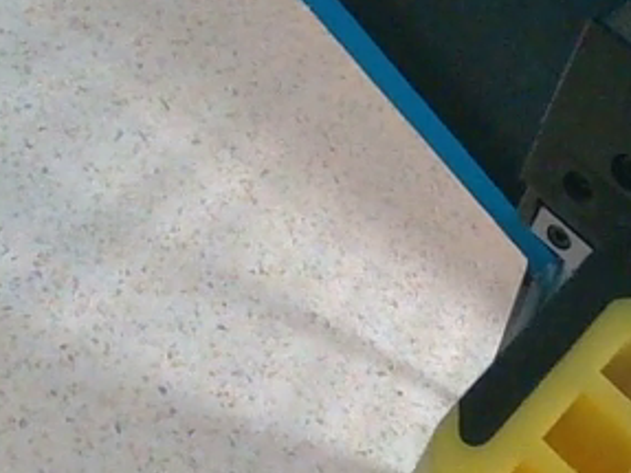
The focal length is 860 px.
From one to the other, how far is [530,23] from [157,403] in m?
0.427

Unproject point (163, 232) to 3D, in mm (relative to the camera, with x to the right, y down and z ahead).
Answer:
(-70, -1, 425)

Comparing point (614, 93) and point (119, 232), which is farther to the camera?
point (119, 232)

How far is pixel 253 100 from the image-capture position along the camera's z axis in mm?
533

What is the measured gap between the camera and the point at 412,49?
0.692 meters

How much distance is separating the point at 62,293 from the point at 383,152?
286 millimetres

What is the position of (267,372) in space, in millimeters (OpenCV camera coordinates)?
(-22, 66, 417)

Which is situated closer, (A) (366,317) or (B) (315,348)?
(B) (315,348)

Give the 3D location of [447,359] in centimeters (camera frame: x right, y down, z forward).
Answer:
(8.1, 7.6, 51.9)

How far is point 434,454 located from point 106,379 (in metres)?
0.279

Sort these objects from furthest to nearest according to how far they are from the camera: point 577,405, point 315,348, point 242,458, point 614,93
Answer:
point 315,348 > point 242,458 > point 614,93 > point 577,405

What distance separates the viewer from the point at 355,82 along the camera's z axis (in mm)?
628

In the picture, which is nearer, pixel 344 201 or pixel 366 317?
pixel 366 317

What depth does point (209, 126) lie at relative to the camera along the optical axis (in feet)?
1.616

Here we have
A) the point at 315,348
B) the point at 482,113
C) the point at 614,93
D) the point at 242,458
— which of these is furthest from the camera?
the point at 482,113

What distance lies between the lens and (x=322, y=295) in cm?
47.6

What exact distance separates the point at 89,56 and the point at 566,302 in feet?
1.294

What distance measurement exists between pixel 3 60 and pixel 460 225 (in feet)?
1.061

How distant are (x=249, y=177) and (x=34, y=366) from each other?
0.182 meters

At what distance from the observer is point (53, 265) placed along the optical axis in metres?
0.375

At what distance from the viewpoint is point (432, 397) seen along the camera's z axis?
489 millimetres

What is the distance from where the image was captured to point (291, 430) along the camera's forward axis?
1.338 feet

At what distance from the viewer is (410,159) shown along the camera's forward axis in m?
0.622
